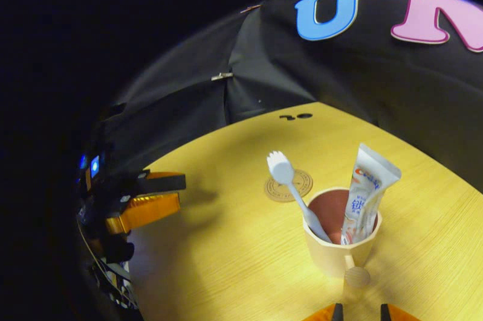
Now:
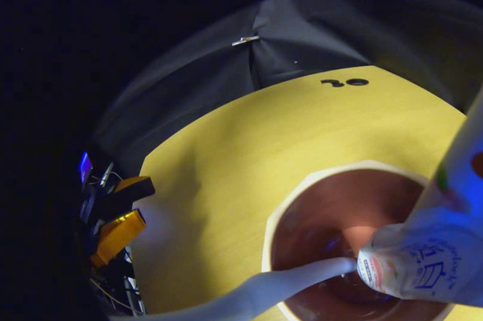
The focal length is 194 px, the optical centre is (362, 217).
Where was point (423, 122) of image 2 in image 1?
[346, 136]
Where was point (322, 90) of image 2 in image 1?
[281, 123]
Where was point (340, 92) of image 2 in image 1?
[292, 123]
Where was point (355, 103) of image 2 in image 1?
[301, 129]
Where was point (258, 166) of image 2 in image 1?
[239, 166]
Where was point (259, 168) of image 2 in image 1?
[240, 166]
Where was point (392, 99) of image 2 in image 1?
[326, 125]
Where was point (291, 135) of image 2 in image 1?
[260, 149]
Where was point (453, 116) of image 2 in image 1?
[369, 130]
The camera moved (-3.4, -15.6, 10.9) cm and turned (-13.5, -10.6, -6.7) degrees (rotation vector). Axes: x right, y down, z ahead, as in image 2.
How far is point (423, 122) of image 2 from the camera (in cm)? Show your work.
Match in image 1: (346, 136)
Lens distortion: too large to triangulate
Estimated depth ≈ 28.9 cm
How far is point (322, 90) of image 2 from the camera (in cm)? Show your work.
Match in image 1: (281, 123)
Lens distortion: too large to triangulate
Estimated depth ≈ 33.8 cm
